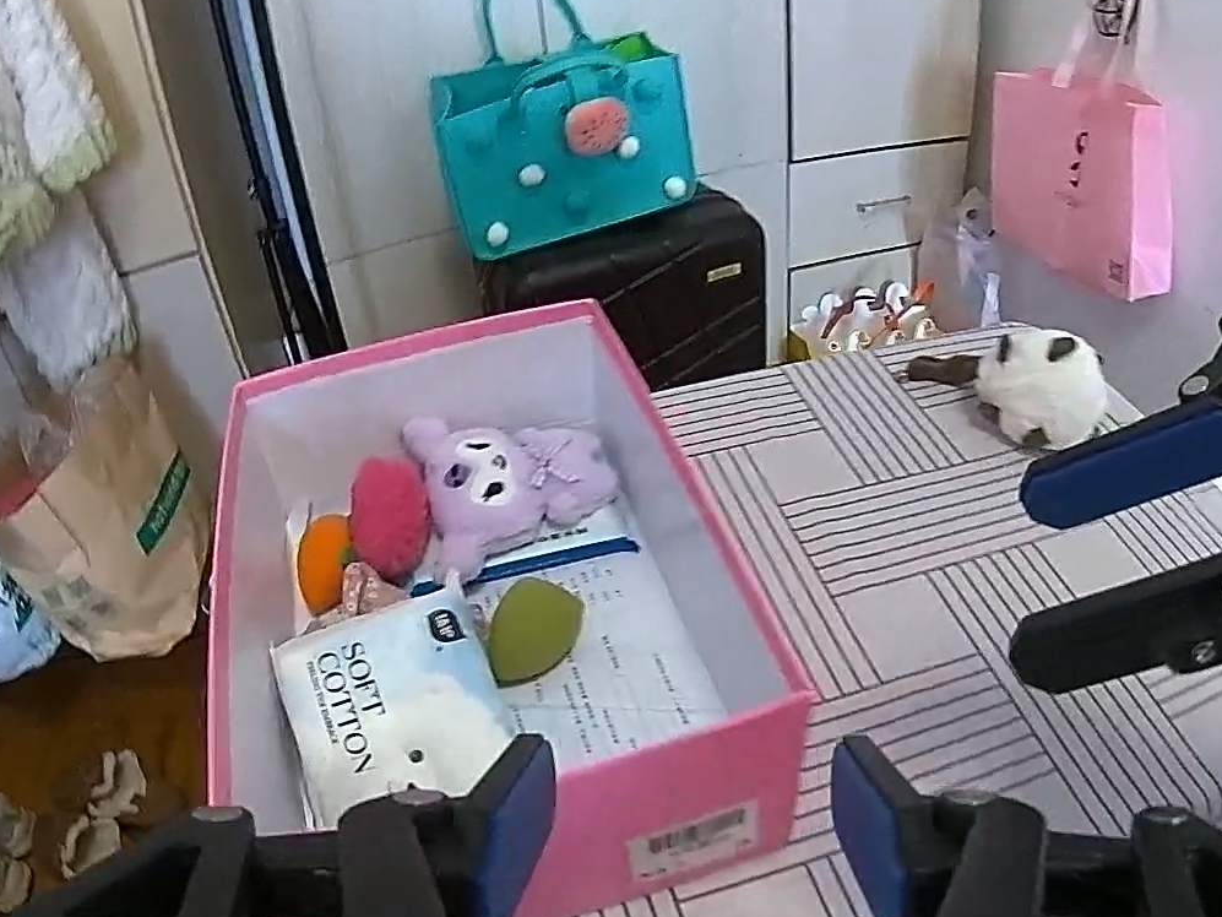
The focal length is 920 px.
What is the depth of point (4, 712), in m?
1.21
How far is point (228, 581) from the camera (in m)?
0.35
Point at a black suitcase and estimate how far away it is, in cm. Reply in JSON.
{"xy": [682, 281], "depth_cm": 109.8}
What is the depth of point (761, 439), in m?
0.57
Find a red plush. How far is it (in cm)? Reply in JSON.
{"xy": [389, 503], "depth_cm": 44.2}
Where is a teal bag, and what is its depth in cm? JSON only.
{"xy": [566, 144], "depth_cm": 97.3}
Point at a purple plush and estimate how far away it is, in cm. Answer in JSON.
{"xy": [498, 487], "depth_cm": 46.8}
